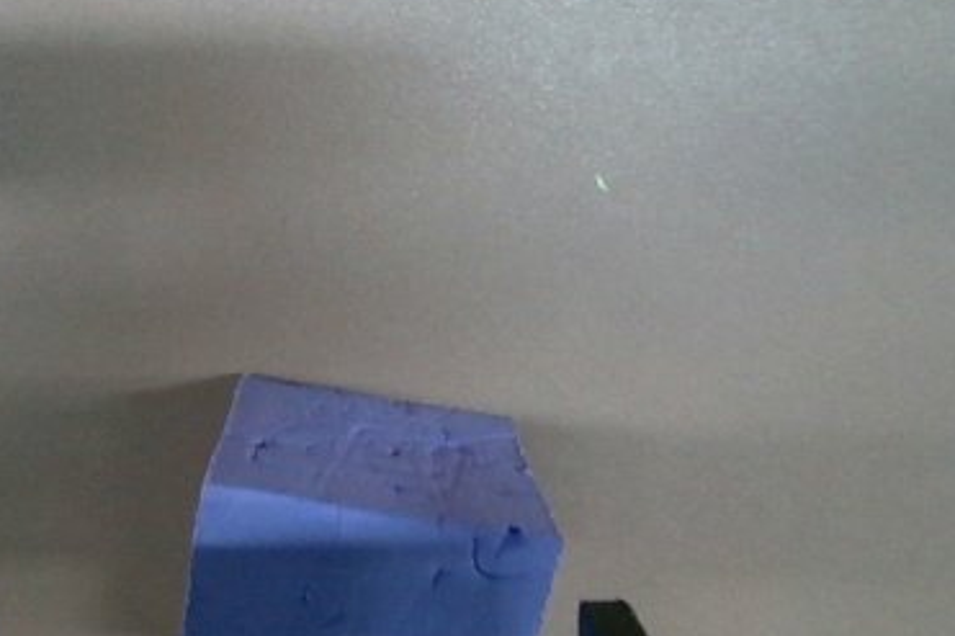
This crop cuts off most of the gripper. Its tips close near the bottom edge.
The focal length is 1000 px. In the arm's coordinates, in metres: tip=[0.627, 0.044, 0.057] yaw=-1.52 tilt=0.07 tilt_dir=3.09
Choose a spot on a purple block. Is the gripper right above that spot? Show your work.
Purple block: pixel (379, 544)
Going straight down, the gripper lands at: (289, 607)
Offset right in the picture ≈ 0.016 m
Offset up in the picture ≈ 0.011 m
Picture right, in the arm's axes = (cos(yaw), sin(yaw)) = (cos(-1.52), sin(-1.52)) = (0.051, -0.999)
Picture up, in the arm's axes = (-sin(yaw), cos(yaw)) = (0.999, 0.051)
Move = offset right * picture right + offset up * picture up = 0.016 * (0.051, -0.999) + 0.011 * (0.999, 0.051) = (0.012, -0.015) m
Target = tip + move = (0.627, 0.044) + (0.012, -0.015) = (0.639, 0.029) m
Length of the move = sqrt(0.012^2 + (-0.015)^2) = 0.019 m
Lined up (within 0.02 m)? 0.019 < 0.02, so yes
